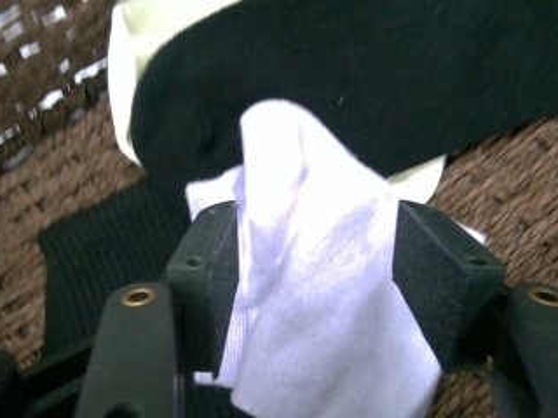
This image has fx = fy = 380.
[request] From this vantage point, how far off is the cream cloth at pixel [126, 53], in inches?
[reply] 5.4
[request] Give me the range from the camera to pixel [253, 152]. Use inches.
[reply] 4.8
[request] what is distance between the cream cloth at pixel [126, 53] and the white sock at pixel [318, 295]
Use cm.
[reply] 10.9
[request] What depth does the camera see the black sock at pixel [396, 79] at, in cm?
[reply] 12.6
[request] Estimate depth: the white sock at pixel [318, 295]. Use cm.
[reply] 10.3
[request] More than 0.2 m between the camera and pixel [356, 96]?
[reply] No
